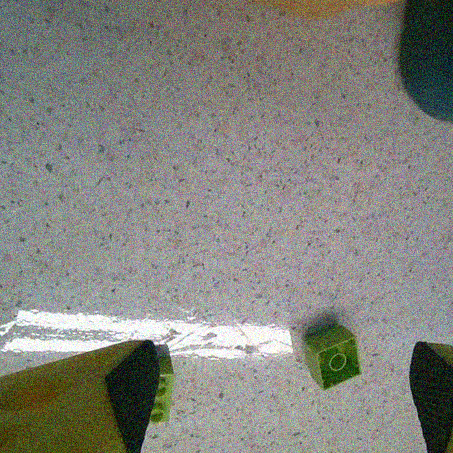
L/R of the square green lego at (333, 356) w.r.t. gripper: right
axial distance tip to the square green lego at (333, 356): 0.114 m
